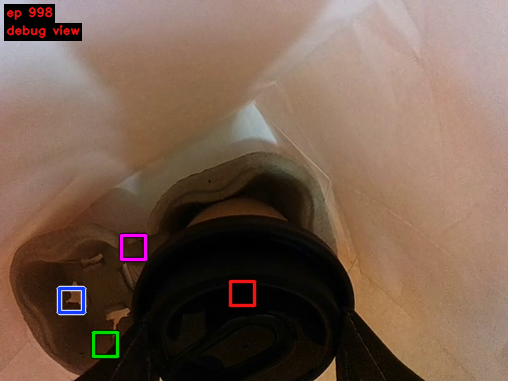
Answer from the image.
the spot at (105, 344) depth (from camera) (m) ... 0.16
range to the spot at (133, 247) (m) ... 0.17
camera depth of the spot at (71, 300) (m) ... 0.17
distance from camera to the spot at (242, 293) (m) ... 0.08
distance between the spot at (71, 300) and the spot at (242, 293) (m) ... 0.16
